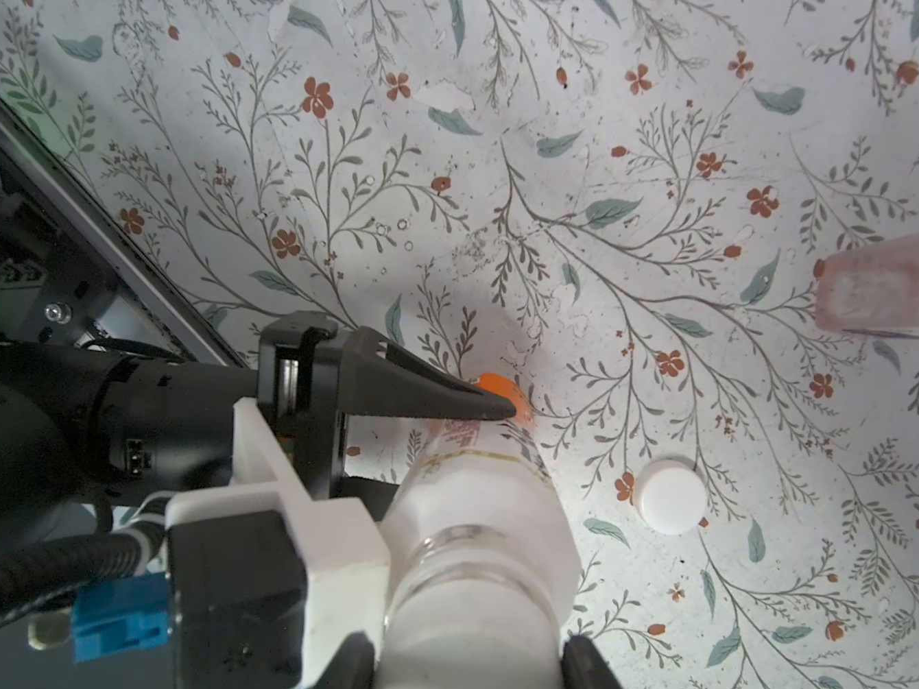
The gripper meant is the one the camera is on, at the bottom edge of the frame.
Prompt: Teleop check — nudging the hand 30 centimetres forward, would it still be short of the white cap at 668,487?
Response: No

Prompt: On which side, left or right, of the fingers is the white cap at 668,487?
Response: Right, that's it.

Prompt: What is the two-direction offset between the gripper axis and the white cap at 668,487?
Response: It's 11.4 centimetres right and 7.2 centimetres down in the gripper's frame.

